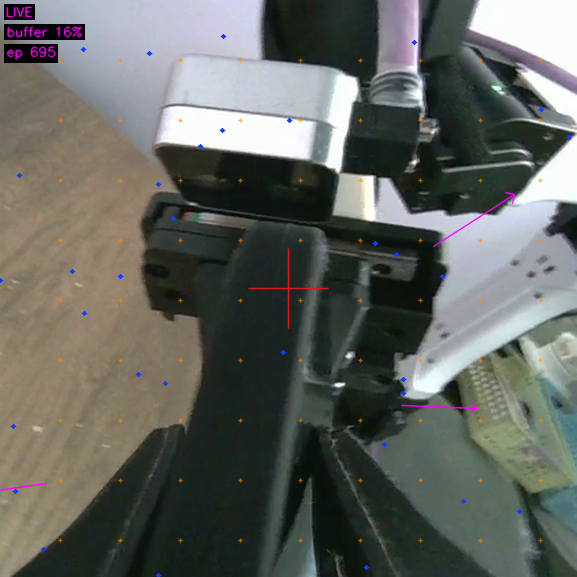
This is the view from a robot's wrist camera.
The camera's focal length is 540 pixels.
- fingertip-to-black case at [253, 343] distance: 32 mm.
